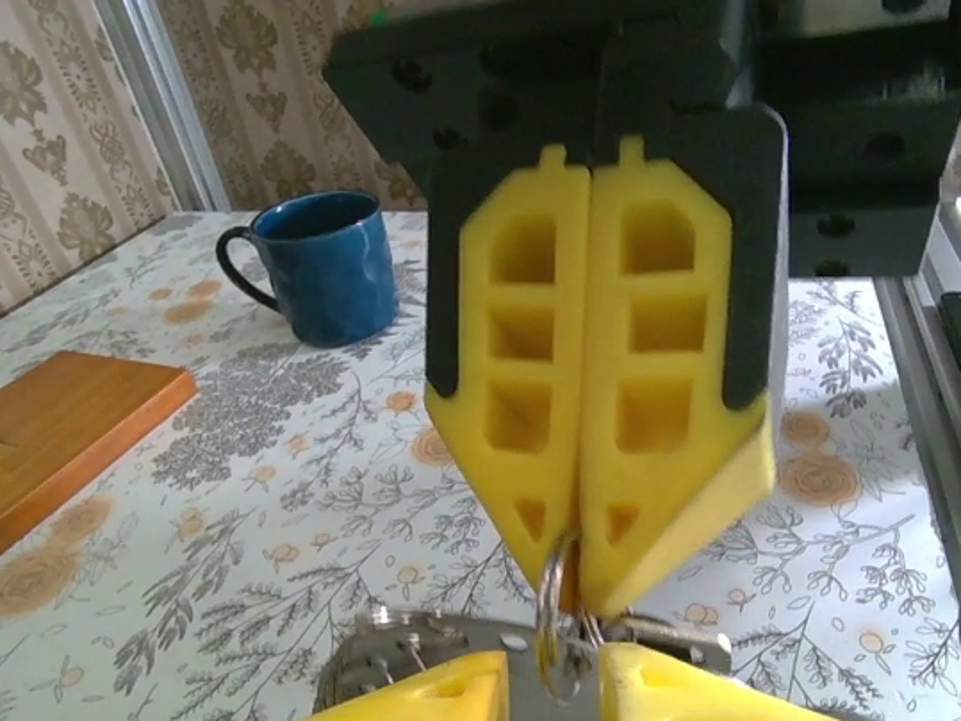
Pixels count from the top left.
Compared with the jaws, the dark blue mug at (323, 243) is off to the left.
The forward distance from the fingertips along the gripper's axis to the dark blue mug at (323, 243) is 381 millimeters.
